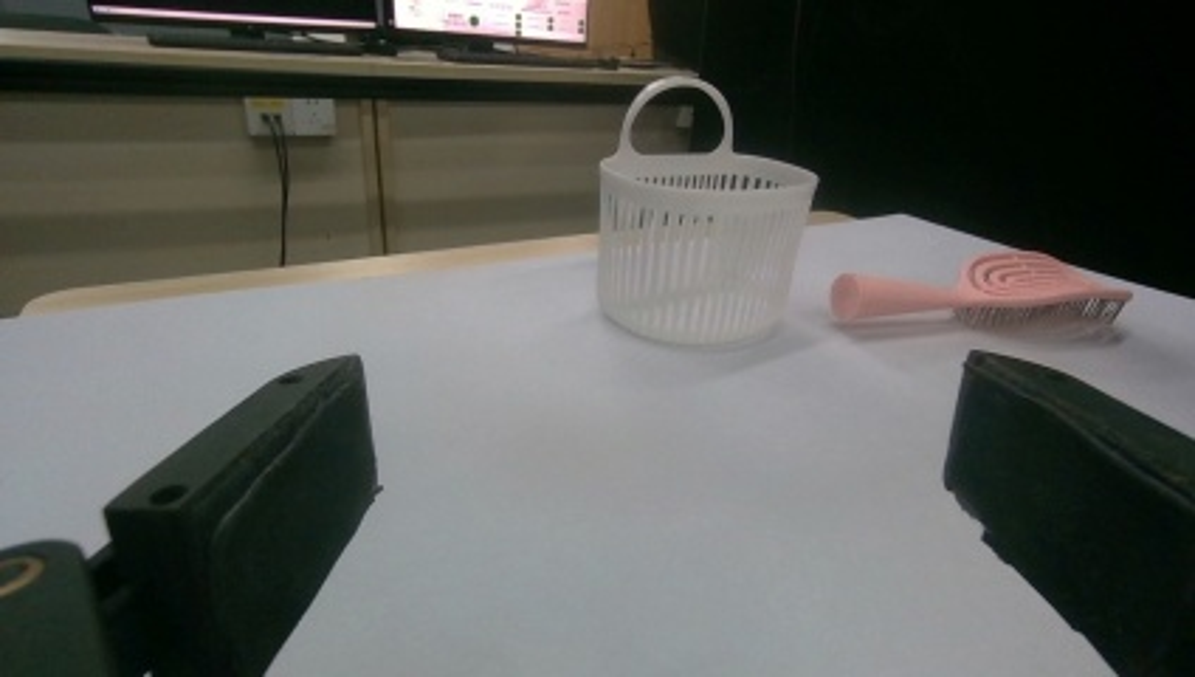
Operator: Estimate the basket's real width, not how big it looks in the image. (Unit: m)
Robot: about 0.119 m
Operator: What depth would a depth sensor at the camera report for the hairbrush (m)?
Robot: about 0.415 m
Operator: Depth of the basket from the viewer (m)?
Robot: about 0.327 m
